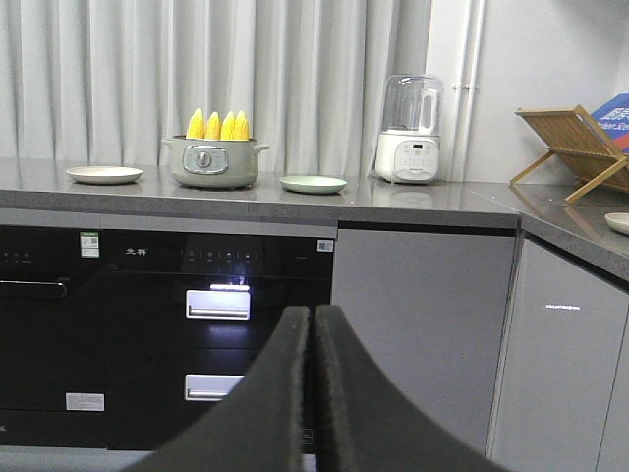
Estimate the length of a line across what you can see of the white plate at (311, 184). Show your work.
Real size ≈ 17.9 cm
Edges: (282, 184), (345, 184)
Size in the image = 345 - 282 = 63 px
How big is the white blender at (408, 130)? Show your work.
Real size ≈ 35.6 cm
Edges: (406, 182), (411, 76)
Size in the image = √((411 - 406)² + (182 - 76)²) = 106 px
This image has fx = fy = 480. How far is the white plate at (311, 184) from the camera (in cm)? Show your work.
Depth = focal length × real size / size in the image = 480 × 17.9 / 63 = 136.4 cm
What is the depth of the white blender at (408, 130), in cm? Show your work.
Depth = focal length × real size / size in the image = 480 × 35.6 / 106 = 161.2 cm
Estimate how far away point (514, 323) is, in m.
1.248
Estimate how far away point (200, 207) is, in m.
1.196
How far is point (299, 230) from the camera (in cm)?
123.1
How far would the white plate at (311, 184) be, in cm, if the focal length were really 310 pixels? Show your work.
Depth = focal length × real size / size in the image = 310 × 17.9 / 63 = 88.1 cm
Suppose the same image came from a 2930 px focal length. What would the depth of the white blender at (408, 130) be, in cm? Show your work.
Depth = focal length × real size / size in the image = 2930 × 35.6 / 106 = 984.0 cm
